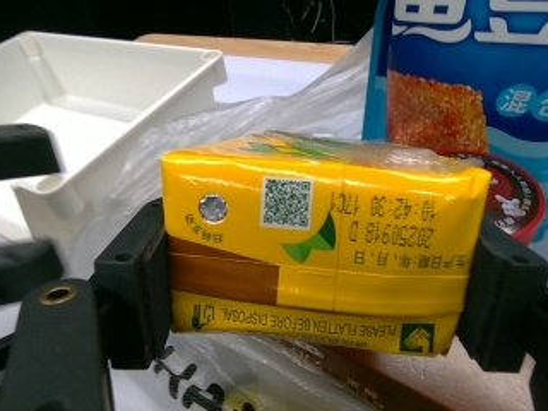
What's the depth to the yellow carton located at 317,257 (mm)?
Answer:
79 millimetres
how about point 309,291, is it farther than 100 millimetres from the camera
Write 1 for yes and 0 for no.
Answer:
0
Length of the straight line joining point 197,268 and point 309,291 (mm)?
Answer:
25 millimetres
Tell me how far it is between point 86,86 and point 93,67. In mm, please.
Answer:
37 millimetres
Depth to point 93,67, please. In mm, please.
Answer:
417 millimetres
what depth is point 197,268 at
In mm, please.
Answer:
83 millimetres
I'd like the distance from the camera to point 180,45. In mm, please.
Answer:
594 millimetres
